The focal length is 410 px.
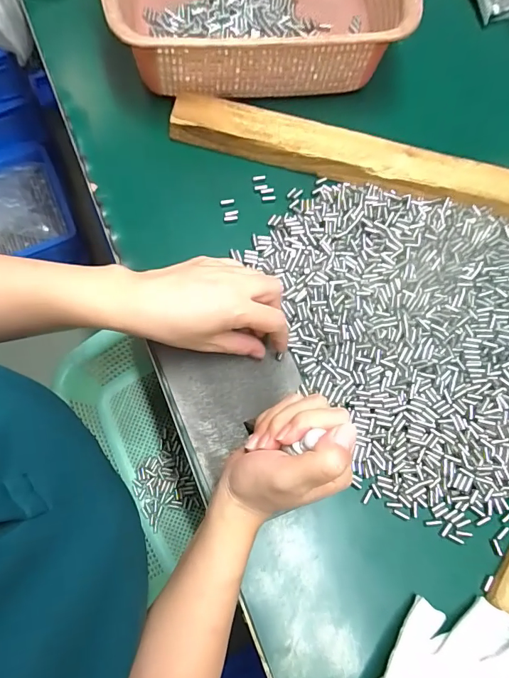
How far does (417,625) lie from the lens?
0.28 m

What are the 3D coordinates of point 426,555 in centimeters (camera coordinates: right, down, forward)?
(13.8, 17.8, 31.0)

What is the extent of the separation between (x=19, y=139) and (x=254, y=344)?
109.4 centimetres

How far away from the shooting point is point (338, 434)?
22.7 cm

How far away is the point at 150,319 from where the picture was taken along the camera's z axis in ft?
1.02

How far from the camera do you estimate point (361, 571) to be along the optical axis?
0.980 ft

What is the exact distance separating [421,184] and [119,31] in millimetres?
305

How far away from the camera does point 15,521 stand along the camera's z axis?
7.11 inches

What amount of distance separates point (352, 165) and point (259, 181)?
91mm

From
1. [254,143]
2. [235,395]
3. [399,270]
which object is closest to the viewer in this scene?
[235,395]

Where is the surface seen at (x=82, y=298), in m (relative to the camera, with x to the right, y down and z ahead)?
(-0.128, -0.024, 0.308)

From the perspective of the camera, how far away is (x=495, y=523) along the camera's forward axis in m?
0.33

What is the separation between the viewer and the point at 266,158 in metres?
0.47

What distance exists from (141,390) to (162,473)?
0.345 feet

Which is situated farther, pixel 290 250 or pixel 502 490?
pixel 290 250

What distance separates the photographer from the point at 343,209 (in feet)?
1.44

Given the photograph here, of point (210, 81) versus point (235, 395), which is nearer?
point (235, 395)

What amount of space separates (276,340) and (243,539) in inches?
6.33

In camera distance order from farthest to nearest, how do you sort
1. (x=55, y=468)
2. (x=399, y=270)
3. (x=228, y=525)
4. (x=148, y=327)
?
(x=399, y=270), (x=148, y=327), (x=228, y=525), (x=55, y=468)

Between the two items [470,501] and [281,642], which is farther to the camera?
[470,501]

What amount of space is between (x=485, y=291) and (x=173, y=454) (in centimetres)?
35.3

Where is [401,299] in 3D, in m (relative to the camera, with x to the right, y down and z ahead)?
(0.131, -0.027, 0.399)

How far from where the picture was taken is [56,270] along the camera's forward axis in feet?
1.05
